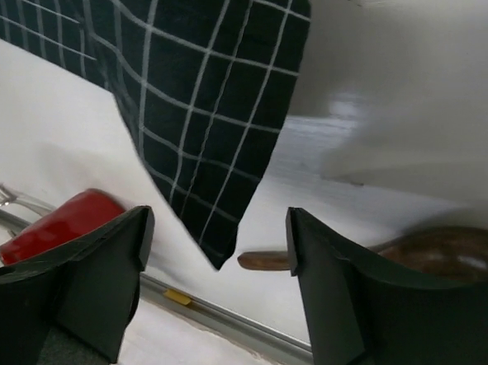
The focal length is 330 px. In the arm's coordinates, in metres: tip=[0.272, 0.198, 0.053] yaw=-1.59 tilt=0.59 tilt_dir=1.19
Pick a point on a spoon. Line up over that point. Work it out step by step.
Spoon: at (430, 253)
Spot straight below the gripper: (259, 169)
Offset right in the image ~ 0.086 m
Offset up in the image ~ -0.002 m
Image right, in the arm's axes = (cos(yaw), sin(yaw)) = (cos(-1.59), sin(-1.59)) = (-0.019, -1.000)
Image up, in the arm's axes = (-sin(yaw), cos(yaw)) = (1.000, -0.019)
Move = offset right * image right + offset up * image up = 0.086 * (-0.019, -1.000) + (-0.002) * (1.000, -0.019) = (-0.004, -0.086) m
Target = tip + move = (0.272, 0.198) + (-0.004, -0.086) = (0.268, 0.112) m
Distance to move = sqrt((-0.004)**2 + (-0.086)**2) = 0.086 m
Lined up before the move (within 0.02 m)? 0.086 >= 0.02, so no
